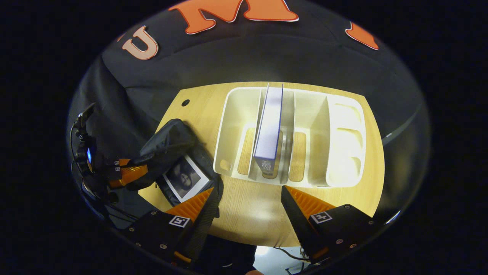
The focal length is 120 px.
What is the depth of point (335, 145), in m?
0.20
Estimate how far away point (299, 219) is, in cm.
7.3
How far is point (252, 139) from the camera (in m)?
0.41
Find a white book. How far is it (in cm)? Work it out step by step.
Pixel: (268, 132)
Endpoints: (258, 128), (279, 131)
Size in the image = sqrt((279 - 258)**2 + (131 - 128)**2) = 21 px
Physical size ~ 3.0 cm
Distance from the camera = focal length * physical size / size in the image = 120 * 3.0 / 21 = 17.1 cm
